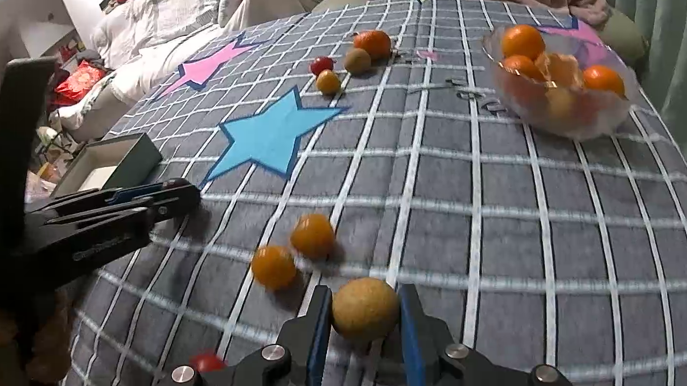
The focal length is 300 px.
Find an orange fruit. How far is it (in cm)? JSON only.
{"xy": [522, 39], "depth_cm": 18.0}
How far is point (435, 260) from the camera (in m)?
0.144
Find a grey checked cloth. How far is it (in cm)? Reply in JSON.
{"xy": [582, 259], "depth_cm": 12.6}
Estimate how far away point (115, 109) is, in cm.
129.0
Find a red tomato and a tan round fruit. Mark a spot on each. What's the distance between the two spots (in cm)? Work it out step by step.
Red tomato: pixel (322, 63), depth ≈ 27.1 cm
Tan round fruit: pixel (366, 310), depth ≈ 10.3 cm
Difference across the image ≈ 19.1 cm
Depth difference = 27.1 - 10.3 = 16.8 cm
Distance = √(difference across the image² + depth difference²) = √(19.1² + 16.8²) = 25.4 cm
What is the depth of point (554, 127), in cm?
16.9
